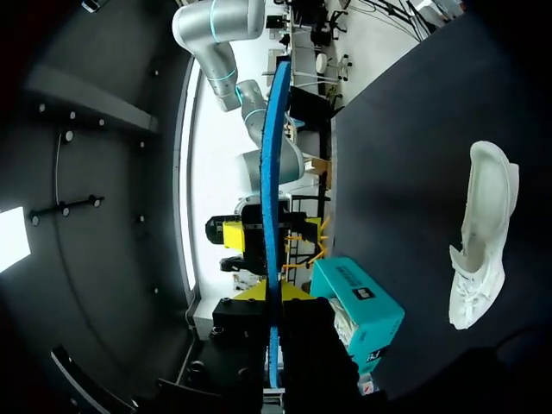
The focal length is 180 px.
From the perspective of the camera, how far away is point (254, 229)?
251 mm

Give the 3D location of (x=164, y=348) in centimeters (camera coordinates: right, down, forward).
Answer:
(-212.6, 263.4, 227.4)

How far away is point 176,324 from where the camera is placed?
2.982 meters

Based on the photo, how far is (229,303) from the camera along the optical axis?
0.270 ft

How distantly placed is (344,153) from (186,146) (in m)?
2.833

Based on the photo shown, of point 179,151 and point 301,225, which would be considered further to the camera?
point 179,151

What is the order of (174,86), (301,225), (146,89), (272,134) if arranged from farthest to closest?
(174,86) > (146,89) > (301,225) > (272,134)

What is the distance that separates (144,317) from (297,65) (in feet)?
18.624

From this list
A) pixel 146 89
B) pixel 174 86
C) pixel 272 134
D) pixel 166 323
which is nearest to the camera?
pixel 272 134

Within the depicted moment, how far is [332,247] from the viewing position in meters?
0.909

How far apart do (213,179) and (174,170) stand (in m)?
0.733

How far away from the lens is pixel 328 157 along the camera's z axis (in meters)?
3.015

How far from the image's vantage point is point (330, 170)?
95.40 inches

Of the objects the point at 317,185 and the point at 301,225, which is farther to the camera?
the point at 317,185

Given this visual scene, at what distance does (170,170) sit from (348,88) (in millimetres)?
3086

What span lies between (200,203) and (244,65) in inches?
113.32

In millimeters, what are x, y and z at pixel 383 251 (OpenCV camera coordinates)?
(331, 122, 475)

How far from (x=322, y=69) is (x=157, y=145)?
292.1 centimetres

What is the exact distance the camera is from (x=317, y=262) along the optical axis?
0.666 m

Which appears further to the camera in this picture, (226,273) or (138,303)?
(226,273)

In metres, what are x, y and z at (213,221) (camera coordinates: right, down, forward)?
(-0.790, 0.126, 2.268)

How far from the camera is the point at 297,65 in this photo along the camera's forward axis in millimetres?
2753

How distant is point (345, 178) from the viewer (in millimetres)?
768
